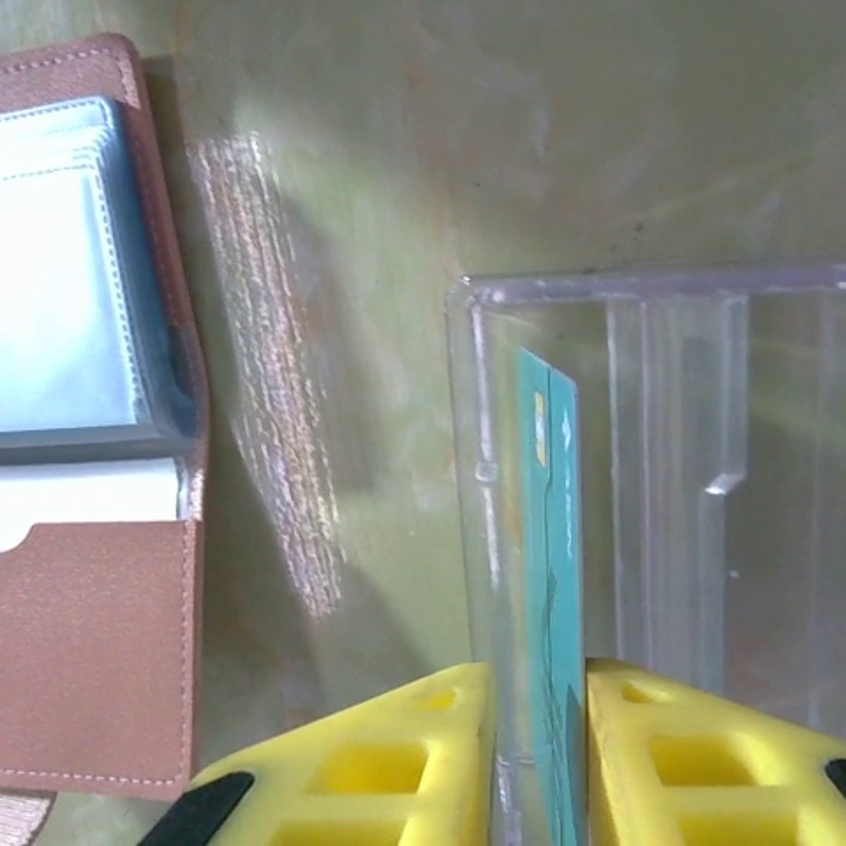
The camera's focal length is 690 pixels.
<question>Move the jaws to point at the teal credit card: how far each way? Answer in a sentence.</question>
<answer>The sideways and vertical offset from the gripper's axis to the teal credit card is 0.003 metres to the right and 0.020 metres up.</answer>
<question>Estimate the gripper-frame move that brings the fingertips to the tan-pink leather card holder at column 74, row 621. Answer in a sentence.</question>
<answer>The gripper should go 0.103 metres to the left, 0.032 metres down and 0.051 metres forward.</answer>
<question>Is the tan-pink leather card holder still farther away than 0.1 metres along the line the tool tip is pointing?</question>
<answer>Nope</answer>
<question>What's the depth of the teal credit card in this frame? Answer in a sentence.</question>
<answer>From where the picture was taken, the teal credit card is about 0.089 metres away.</answer>
